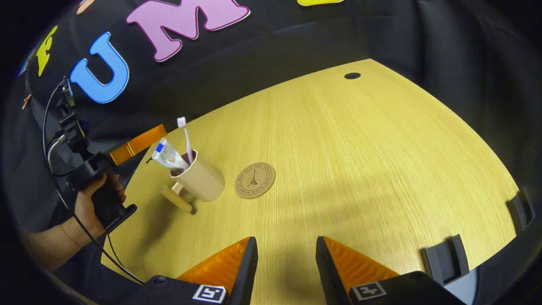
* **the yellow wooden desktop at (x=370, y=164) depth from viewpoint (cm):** 28.0
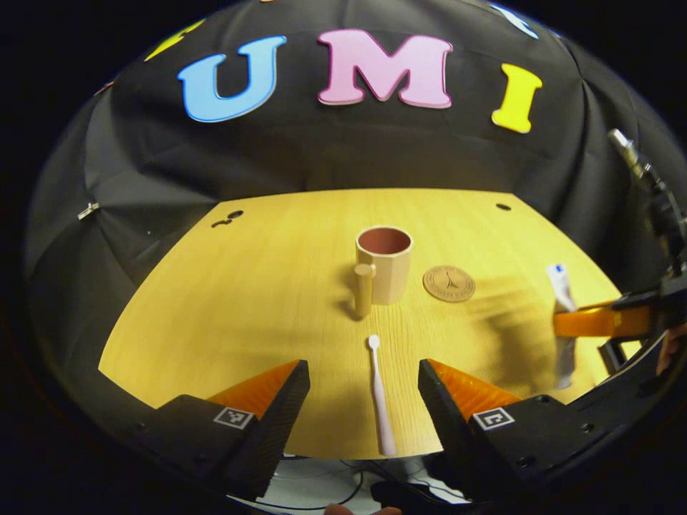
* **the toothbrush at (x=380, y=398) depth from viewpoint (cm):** 20.0
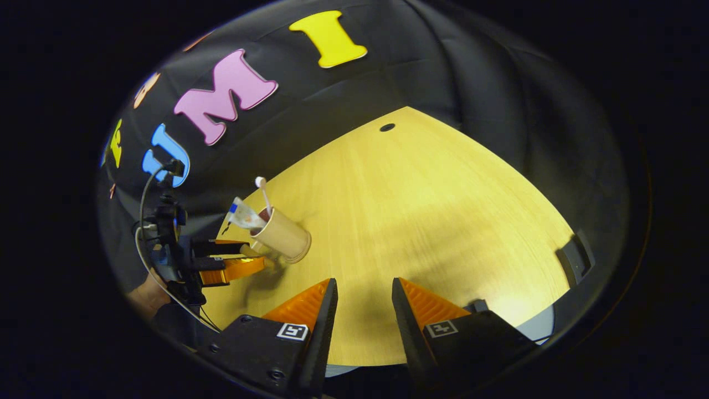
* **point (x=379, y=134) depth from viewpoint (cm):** 50.5
